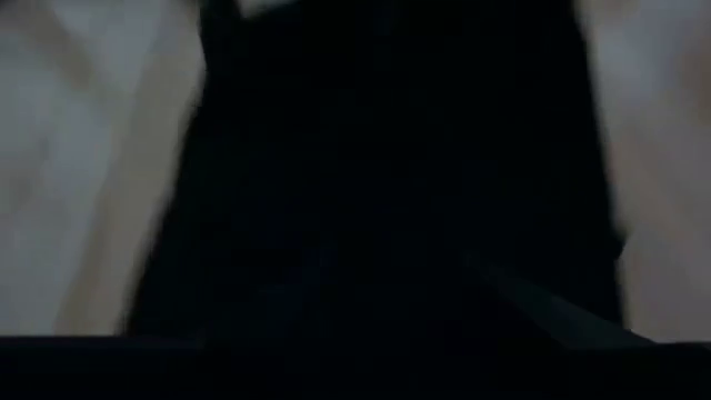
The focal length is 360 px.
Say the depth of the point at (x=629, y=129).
20.7 cm
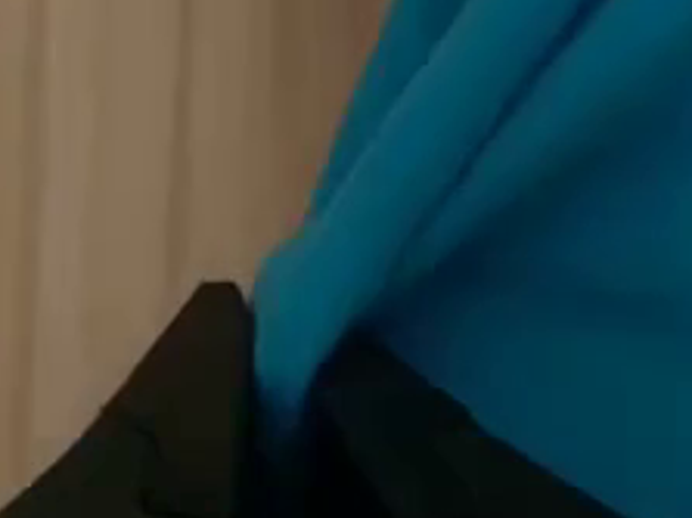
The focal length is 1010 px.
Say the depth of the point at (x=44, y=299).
22.8 cm
